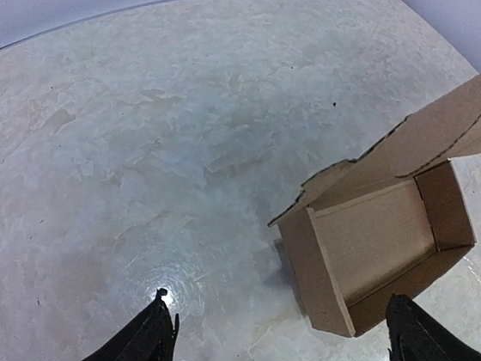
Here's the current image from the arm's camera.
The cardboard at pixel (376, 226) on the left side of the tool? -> no
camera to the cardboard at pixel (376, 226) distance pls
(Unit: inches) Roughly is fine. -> About 11 inches from the camera.
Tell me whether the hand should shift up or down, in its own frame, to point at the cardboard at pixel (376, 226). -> Move down.
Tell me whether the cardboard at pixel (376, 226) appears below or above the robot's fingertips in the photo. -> The cardboard at pixel (376, 226) appears above the robot's fingertips in the photo.
